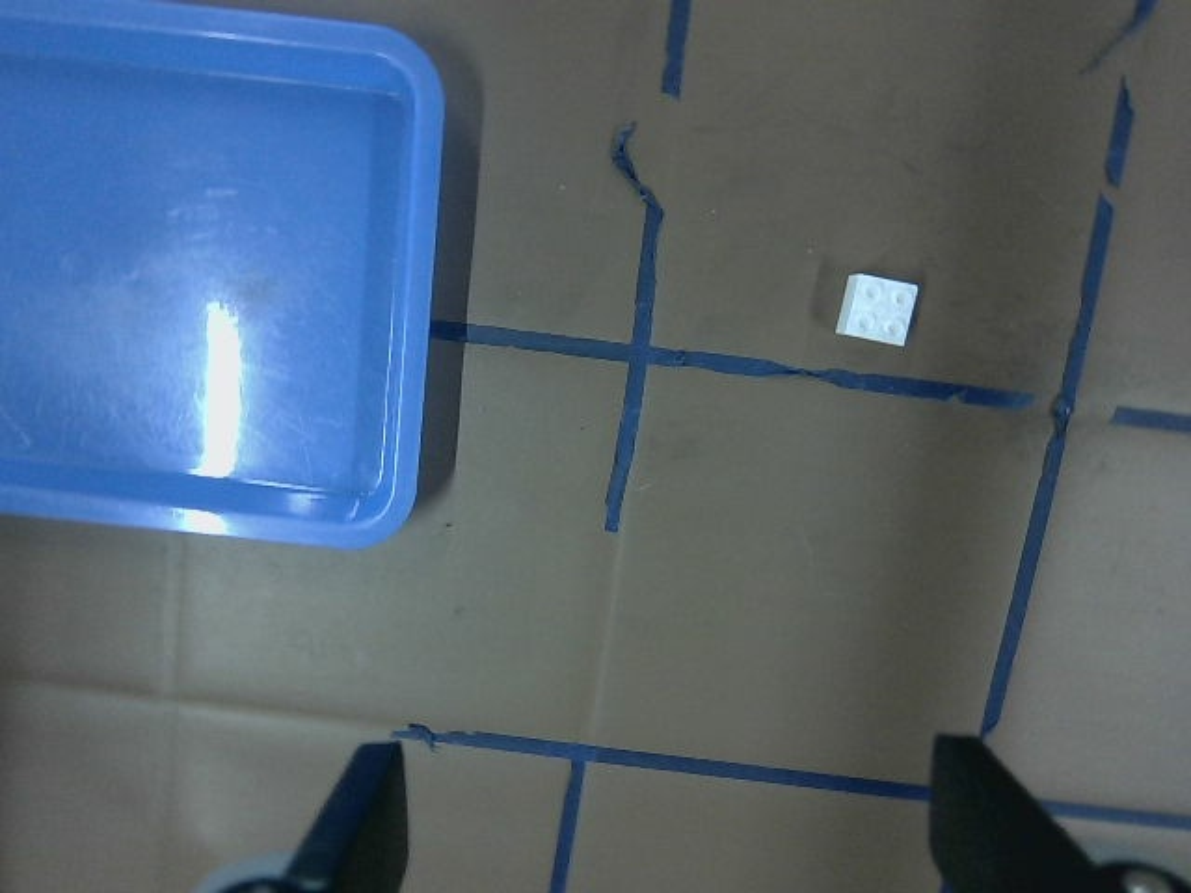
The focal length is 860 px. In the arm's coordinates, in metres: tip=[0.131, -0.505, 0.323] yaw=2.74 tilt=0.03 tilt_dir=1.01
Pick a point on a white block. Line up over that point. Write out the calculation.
White block: at (879, 306)
Where the gripper would land: (625, 479)
Offset right in the picture ~ 0.132 m
Offset up in the picture ~ 0.093 m
Picture right, in the arm's axes = (cos(yaw), sin(yaw)) = (cos(2.74), sin(2.74)) = (-0.920, 0.391)
Picture up, in the arm's axes = (-sin(yaw), cos(yaw)) = (-0.391, -0.920)
Move = offset right * picture right + offset up * picture up = 0.132 * (-0.920, 0.391) + 0.093 * (-0.391, -0.920) = (-0.158, -0.034) m
Goal = tip + move = (0.131, -0.505) + (-0.158, -0.034) = (-0.027, -0.539) m
Length of the move = sqrt((-0.158)**2 + (-0.034)**2) = 0.162 m
Already lined up (within 0.02 m)? 0.162 >= 0.02, so no
